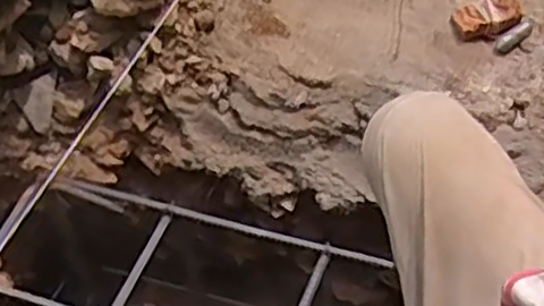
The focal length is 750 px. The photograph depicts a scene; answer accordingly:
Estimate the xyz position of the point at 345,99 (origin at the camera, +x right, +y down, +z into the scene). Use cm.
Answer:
(11.2, -8.2, 113.4)

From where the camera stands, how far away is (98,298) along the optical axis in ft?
4.893

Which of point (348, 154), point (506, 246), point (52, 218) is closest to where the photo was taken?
point (506, 246)

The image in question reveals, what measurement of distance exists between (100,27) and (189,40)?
13.1 cm

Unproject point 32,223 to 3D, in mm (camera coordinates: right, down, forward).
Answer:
(-404, 118, 1385)

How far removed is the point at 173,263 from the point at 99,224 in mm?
153

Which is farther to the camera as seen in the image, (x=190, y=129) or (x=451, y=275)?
(x=190, y=129)

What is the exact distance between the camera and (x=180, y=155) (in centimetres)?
124.1

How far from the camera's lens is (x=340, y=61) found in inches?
45.03

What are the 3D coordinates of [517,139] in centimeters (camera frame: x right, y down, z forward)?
(36.4, -1.8, 107.7)

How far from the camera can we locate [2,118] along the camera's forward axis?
49.02 inches

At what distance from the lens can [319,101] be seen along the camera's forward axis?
1142mm

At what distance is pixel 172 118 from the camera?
1.231 meters

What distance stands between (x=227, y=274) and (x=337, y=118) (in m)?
0.434

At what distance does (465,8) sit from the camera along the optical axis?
1.173m

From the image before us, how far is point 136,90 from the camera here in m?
1.224

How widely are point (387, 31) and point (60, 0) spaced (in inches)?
20.05

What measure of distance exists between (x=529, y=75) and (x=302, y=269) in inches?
21.62

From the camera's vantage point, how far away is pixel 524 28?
1135mm

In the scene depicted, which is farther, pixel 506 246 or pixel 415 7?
pixel 415 7

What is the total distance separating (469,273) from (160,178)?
30.99 inches

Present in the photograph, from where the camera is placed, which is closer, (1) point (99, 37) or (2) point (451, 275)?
(2) point (451, 275)

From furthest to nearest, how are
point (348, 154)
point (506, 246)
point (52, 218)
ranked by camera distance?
1. point (52, 218)
2. point (348, 154)
3. point (506, 246)
